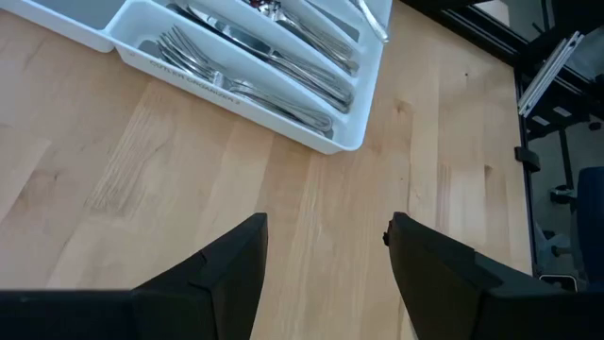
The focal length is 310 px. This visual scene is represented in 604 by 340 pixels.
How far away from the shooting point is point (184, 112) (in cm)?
31.7

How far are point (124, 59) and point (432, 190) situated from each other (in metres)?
0.39

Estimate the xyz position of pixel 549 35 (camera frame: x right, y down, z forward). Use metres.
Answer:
(0.432, -0.243, 0.533)

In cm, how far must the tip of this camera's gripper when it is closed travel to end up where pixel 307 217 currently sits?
22.6

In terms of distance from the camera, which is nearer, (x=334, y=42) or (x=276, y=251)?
(x=276, y=251)

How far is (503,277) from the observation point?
61mm

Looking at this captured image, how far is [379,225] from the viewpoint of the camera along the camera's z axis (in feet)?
1.20

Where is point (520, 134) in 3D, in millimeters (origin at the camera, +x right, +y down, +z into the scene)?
(383, -69, 537)

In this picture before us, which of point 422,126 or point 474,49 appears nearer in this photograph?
point 422,126

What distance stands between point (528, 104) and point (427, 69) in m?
0.23

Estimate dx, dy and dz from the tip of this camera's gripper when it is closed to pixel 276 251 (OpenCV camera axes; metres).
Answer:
(-0.039, 0.060, 0.200)

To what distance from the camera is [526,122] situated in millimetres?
557

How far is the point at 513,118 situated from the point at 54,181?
664 mm

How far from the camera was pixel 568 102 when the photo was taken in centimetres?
63.4

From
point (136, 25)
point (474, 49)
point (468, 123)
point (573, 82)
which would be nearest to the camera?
point (136, 25)

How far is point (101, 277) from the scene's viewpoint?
24.8 centimetres

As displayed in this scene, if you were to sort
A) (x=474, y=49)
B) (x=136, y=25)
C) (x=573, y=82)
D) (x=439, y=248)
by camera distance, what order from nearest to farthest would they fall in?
(x=439, y=248) → (x=136, y=25) → (x=474, y=49) → (x=573, y=82)

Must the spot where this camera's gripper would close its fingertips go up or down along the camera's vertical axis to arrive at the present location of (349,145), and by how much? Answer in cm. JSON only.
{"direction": "up", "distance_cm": 4.9}

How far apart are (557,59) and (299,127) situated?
0.51 m

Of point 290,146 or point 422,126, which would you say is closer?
point 290,146

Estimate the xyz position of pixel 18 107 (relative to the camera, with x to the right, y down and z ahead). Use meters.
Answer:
(-0.247, -0.057, 0.261)

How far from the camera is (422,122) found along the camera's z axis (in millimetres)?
449

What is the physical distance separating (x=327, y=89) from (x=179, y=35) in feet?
0.57

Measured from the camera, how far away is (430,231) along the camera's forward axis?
0.09 m

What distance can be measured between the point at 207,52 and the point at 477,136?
16.59 inches

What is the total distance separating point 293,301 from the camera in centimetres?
30.1

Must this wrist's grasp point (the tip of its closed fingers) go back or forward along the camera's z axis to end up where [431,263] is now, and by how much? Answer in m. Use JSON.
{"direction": "back", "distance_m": 0.031}
